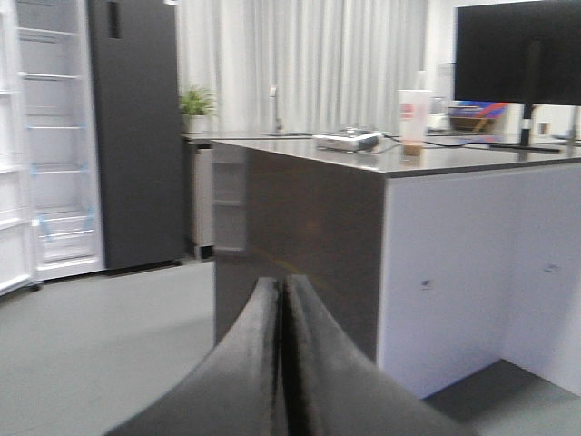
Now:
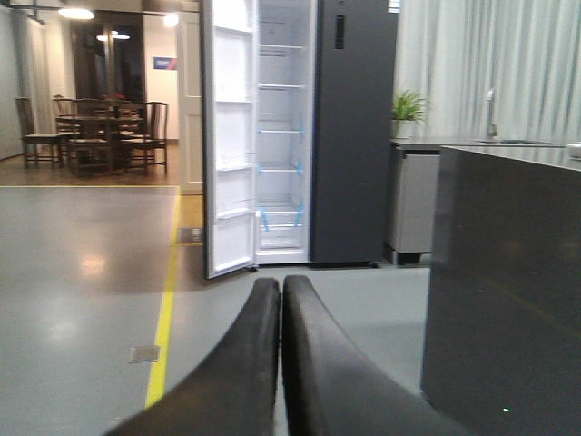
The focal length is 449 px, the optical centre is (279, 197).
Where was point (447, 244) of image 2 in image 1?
[224, 236]
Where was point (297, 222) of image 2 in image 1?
[87, 228]
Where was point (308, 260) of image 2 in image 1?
[104, 267]
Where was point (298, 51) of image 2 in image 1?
[69, 38]
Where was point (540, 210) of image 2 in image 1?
[290, 197]
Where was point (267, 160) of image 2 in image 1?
[43, 160]
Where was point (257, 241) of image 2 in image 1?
[37, 254]
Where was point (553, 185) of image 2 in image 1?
[297, 174]
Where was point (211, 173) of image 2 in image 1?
out of view
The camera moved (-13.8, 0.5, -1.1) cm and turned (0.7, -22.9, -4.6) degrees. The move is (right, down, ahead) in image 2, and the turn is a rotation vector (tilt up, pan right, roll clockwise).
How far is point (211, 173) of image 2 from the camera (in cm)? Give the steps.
Match in image 1: out of view, so can't triangulate
Depth by eye ≈ 239.4 cm
